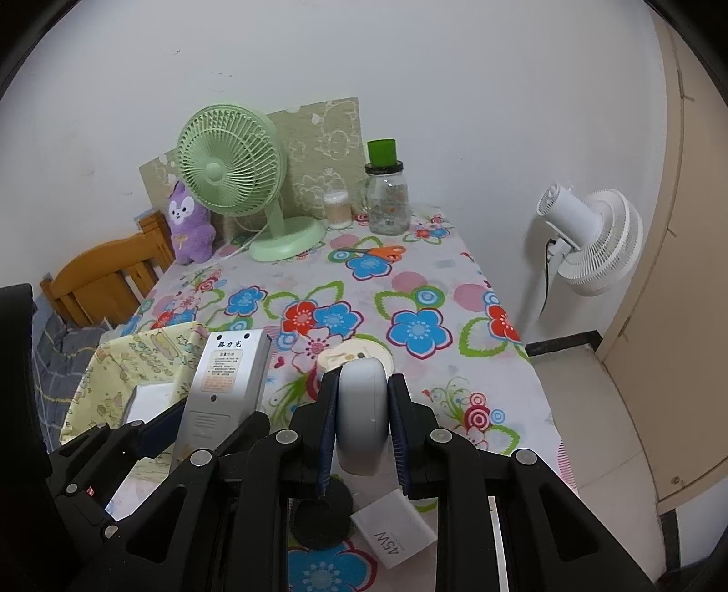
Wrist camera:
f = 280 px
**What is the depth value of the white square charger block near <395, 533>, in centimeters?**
Approximately 16.0 centimeters.

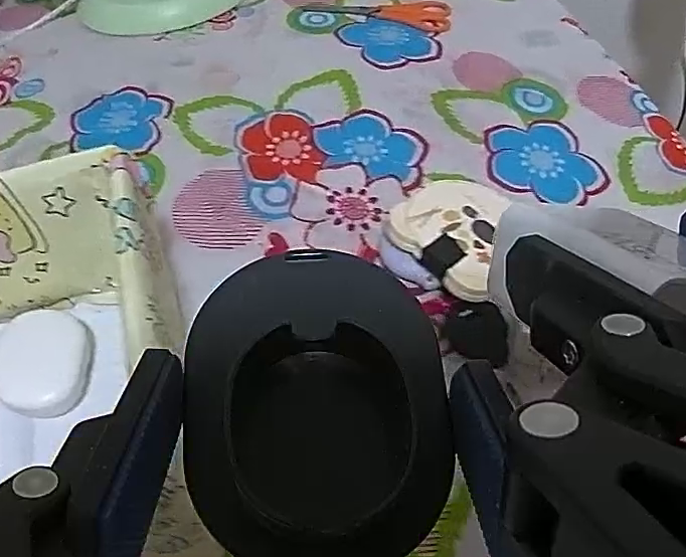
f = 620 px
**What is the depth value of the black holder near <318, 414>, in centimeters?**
Approximately 11.4 centimeters.

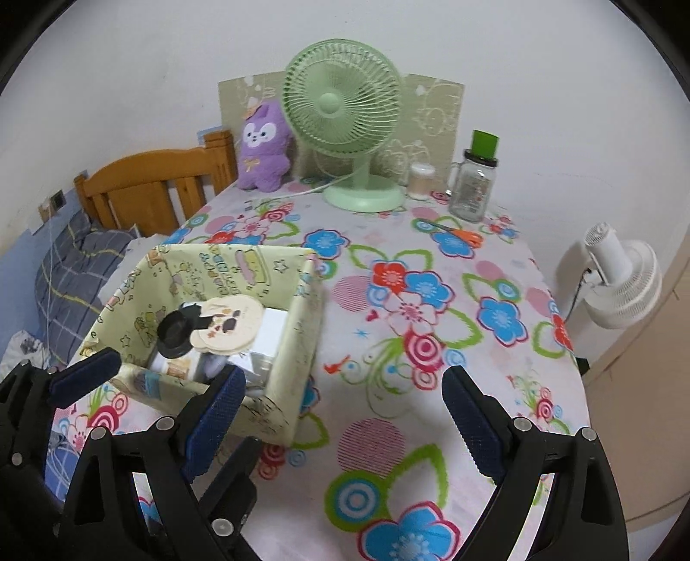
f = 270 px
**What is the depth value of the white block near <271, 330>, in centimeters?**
Approximately 20.2 centimeters.

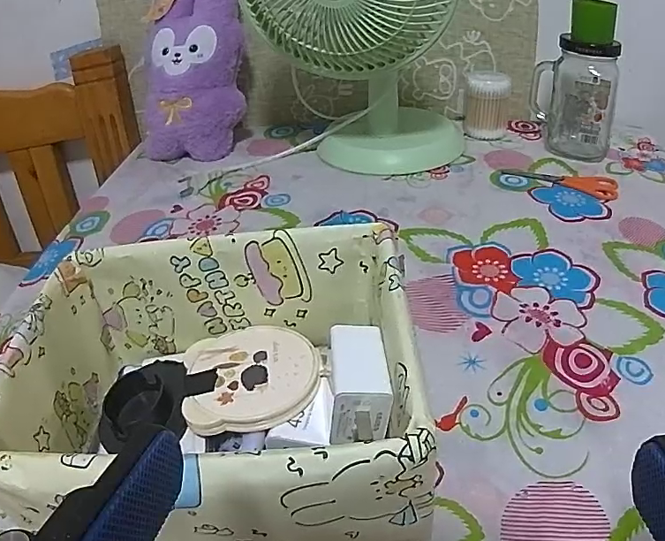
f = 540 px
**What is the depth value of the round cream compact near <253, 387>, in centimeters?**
Approximately 27.6 centimeters.

